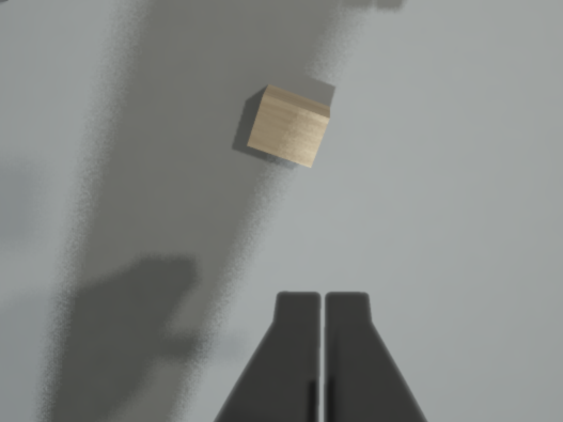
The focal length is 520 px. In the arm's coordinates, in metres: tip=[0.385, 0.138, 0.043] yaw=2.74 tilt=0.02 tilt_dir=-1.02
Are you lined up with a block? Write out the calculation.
Block: at (288, 126)
Where the gripper would land: (329, 143)
Offset right in the picture: about -0.015 m
Offset up in the picture: about 0.012 m
Picture right, in the arm's axes = (cos(yaw), sin(yaw)) = (cos(2.74), sin(2.74)) = (-0.920, 0.391)
Picture up, in the arm's axes = (-sin(yaw), cos(yaw)) = (-0.391, -0.920)
Move = offset right * picture right + offset up * picture up = -0.015 * (-0.920, 0.391) + 0.012 * (-0.391, -0.920) = (0.009, -0.017) m
Target = tip + move = (0.385, 0.138) + (0.009, -0.017) = (0.394, 0.121) m
Distance to move = sqrt(0.009^2 + (-0.017)^2) = 0.019 m
Lined up (within 0.02 m)? 0.019 < 0.02, so yes
